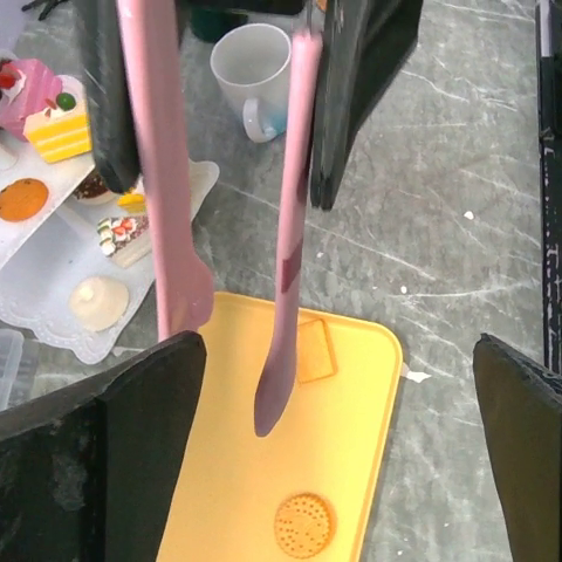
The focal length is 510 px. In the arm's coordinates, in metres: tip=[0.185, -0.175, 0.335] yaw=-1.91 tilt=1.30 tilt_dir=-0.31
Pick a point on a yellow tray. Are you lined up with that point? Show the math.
Yellow tray: pixel (315, 461)
Where the gripper would land if it went straight down: (395, 450)
Error right in the image ≈ -0.071 m
Error up in the image ≈ -0.010 m
Image right, in the arm's axes = (cos(yaw), sin(yaw)) = (cos(-1.91), sin(-1.91)) = (-0.333, -0.943)
Image up, in the arm's axes = (-sin(yaw), cos(yaw)) = (0.943, -0.333)
Move = error right × image right + error up × image up = -0.071 × (-0.333, -0.943) + (-0.010) × (0.943, -0.333) = (0.014, 0.070) m
Target = tip + move = (0.185, -0.175) + (0.014, 0.070) = (0.199, -0.105) m
Distance to move = √(0.014² + 0.070²) = 0.071 m
Lined up (within 0.02 m)? 0.071 ≥ 0.02, so no
